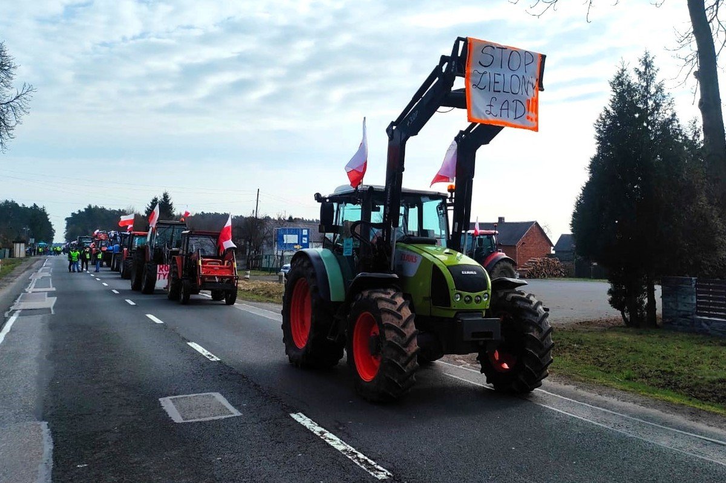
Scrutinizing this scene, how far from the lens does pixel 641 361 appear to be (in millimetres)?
8891

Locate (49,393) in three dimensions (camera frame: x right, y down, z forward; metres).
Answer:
(-3.59, 1.74, 6.44)

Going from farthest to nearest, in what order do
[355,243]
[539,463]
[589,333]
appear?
1. [589,333]
2. [355,243]
3. [539,463]

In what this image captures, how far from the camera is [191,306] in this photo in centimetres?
1622

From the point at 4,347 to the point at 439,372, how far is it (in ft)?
23.6

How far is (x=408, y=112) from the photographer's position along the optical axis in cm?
675

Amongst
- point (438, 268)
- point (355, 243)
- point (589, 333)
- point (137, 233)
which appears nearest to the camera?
point (438, 268)

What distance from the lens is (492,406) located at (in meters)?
6.06

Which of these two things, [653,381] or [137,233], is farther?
[137,233]

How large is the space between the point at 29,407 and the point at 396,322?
392 centimetres

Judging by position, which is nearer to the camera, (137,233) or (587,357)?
(587,357)

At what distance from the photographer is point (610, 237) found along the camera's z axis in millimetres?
13531

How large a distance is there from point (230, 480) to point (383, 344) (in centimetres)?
212

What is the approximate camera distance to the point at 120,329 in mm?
11422

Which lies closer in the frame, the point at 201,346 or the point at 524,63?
the point at 524,63

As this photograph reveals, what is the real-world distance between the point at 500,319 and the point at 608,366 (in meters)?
3.62

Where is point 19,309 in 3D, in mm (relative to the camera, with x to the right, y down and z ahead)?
(-9268, 1842, 15141)

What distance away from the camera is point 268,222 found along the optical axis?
58000 mm

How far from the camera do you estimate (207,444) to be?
4.77 m

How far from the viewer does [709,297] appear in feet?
39.4

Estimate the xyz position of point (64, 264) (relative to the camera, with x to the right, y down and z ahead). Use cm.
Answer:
(-2713, 209, 5106)

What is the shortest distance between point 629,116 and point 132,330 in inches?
482

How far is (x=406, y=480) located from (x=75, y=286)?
23.0m
